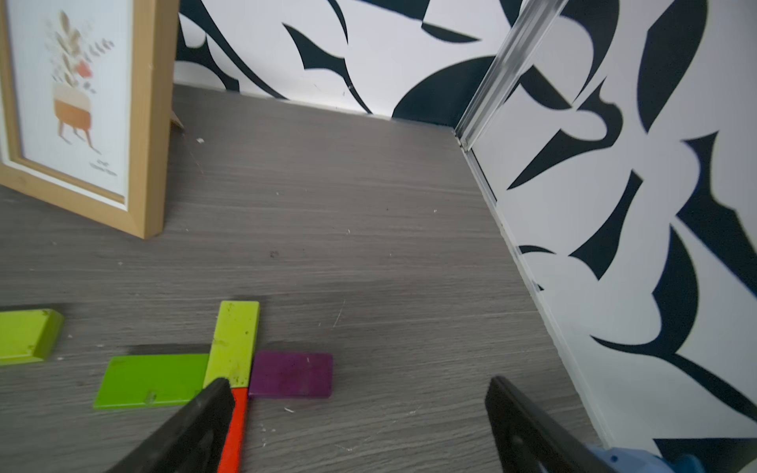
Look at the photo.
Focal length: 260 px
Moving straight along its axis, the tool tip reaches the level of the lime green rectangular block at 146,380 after 54 millimetres.
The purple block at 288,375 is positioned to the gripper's left.
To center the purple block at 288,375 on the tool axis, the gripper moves 59 millimetres left and 86 millimetres down.
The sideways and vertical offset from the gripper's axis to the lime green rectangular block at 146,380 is 146 millimetres left and 68 millimetres down.
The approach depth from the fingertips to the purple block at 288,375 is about 71 millimetres.
